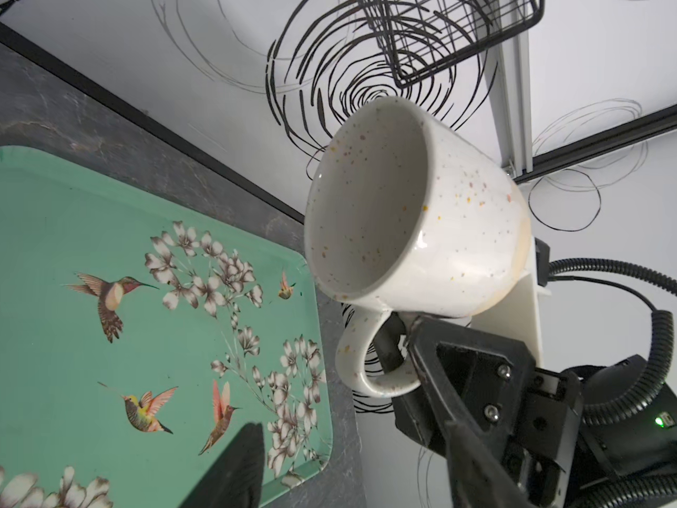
Query: Pick the speckled cream mug as your reference: is the green floral tray seen at x=42, y=452 to the left or to the right in the frame?
(A) right
(B) left
Result: B
Query: As seen in this image, should the gripper go down or up to get clear of the speckled cream mug?
(A) down
(B) up
Result: A
Query: Which direction in the image, down or up, should the green floral tray seen at x=42, y=452 be moved toward the speckled cream mug?
(A) down
(B) up
Result: B
